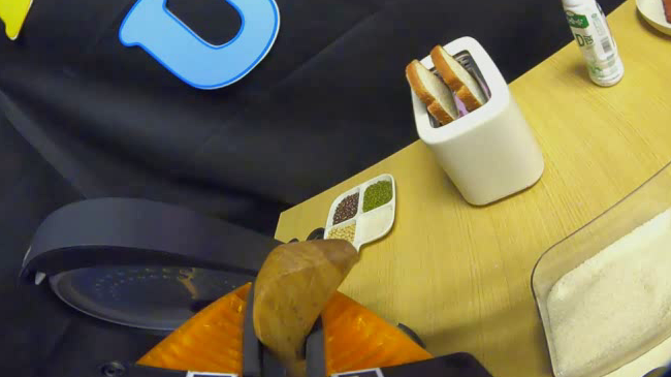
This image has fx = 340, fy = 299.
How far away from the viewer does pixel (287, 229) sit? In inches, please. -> 29 inches
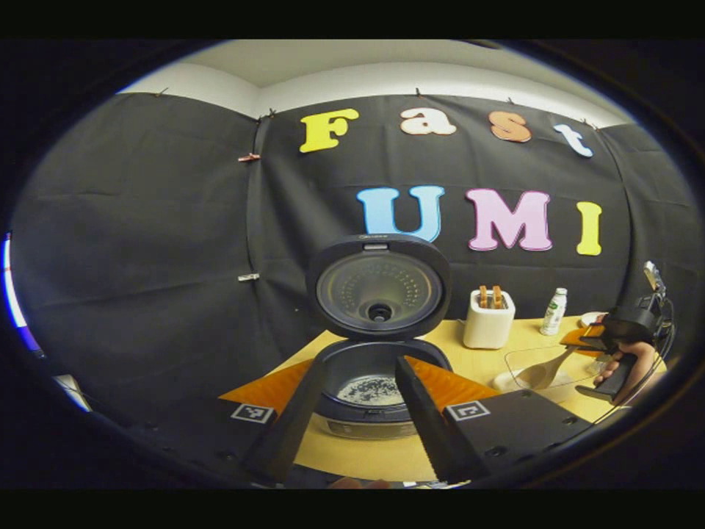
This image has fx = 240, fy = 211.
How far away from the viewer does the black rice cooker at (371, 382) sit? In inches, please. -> 17 inches
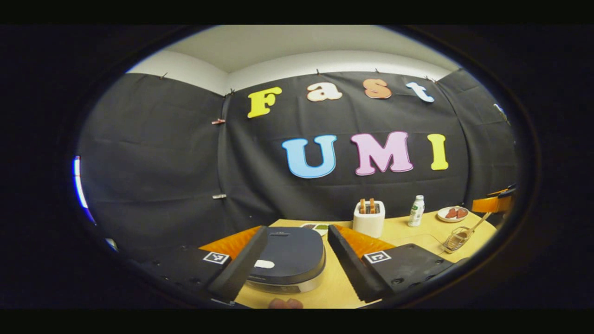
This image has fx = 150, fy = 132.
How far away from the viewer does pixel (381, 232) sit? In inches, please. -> 19 inches
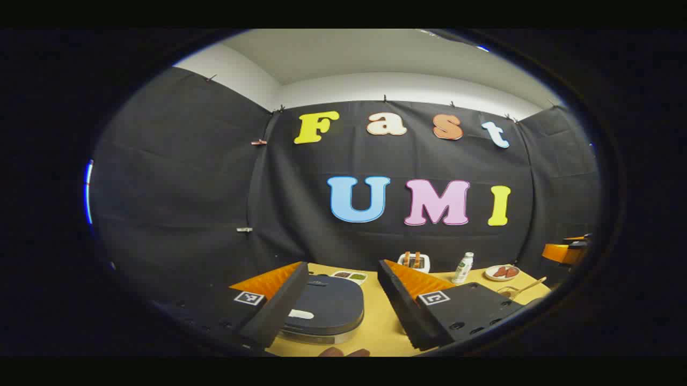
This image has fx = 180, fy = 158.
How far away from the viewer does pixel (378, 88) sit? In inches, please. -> 40 inches
